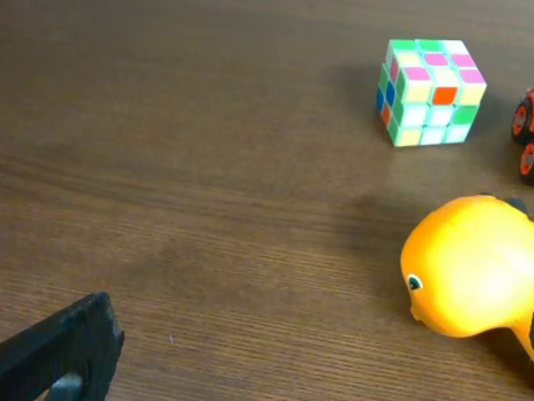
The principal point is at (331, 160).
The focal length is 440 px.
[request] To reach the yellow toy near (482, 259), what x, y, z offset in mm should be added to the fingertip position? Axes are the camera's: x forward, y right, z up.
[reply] (97, 68, -10)
